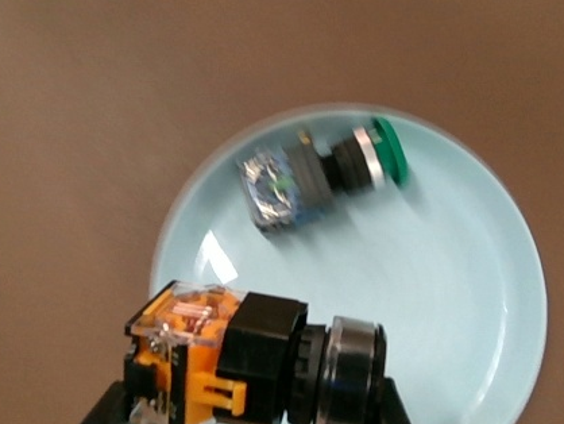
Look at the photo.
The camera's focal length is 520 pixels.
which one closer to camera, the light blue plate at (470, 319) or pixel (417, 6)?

The light blue plate at (470, 319).

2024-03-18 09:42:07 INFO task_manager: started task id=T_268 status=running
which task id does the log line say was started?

the log line says task T_268 was started.

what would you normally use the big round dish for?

it's normally used for serving or holding food.

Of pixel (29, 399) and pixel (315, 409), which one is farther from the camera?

Pixel (29, 399).

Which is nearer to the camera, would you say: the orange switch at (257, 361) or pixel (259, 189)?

The orange switch at (257, 361).

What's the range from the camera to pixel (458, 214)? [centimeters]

26.6 centimeters.

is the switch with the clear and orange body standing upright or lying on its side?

lying on its side

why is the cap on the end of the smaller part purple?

it's not purple, it's green.

